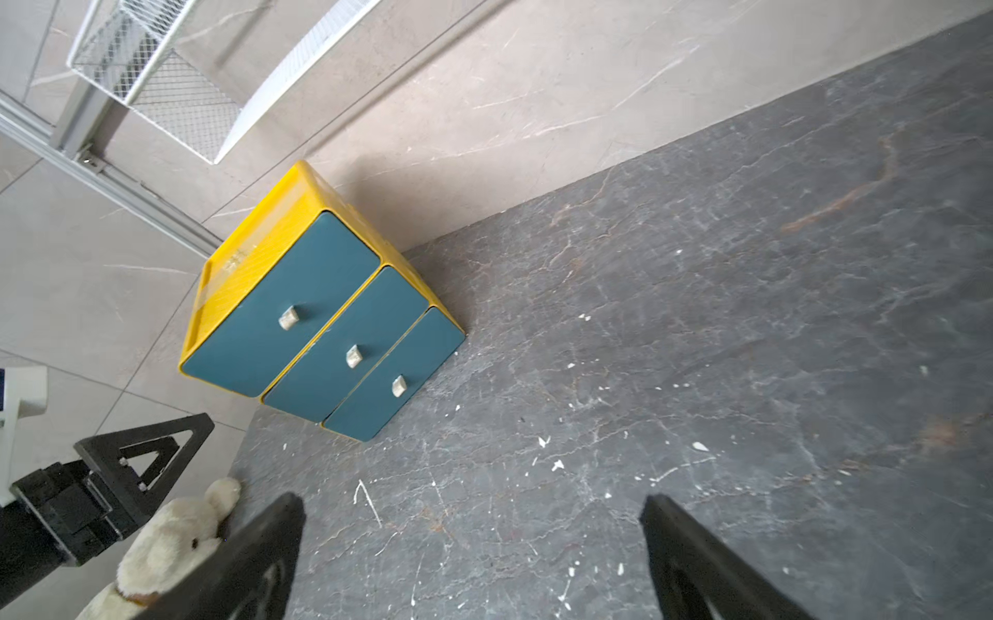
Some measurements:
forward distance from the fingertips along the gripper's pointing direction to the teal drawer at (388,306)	26.2 cm
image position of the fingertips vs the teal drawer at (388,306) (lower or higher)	lower
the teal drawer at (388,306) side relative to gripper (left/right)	left
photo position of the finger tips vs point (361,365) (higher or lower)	lower
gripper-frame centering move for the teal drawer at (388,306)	left: 9.7 cm; down: 7.0 cm
